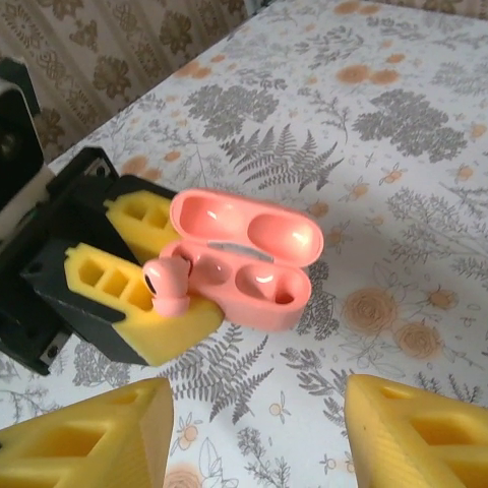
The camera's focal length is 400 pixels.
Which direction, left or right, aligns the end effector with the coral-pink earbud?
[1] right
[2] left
[2] left
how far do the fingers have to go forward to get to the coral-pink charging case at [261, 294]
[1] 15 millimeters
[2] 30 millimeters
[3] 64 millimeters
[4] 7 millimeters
[3] 64 millimeters
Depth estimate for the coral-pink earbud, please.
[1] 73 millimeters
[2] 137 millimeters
[2] 137 millimeters
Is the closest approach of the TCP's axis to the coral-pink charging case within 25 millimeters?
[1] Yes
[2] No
[1] Yes
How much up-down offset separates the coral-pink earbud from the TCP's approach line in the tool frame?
up by 4 millimeters
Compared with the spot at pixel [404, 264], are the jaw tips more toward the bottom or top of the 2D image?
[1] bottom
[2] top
[1] bottom
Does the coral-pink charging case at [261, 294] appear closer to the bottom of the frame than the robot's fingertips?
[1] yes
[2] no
[2] no
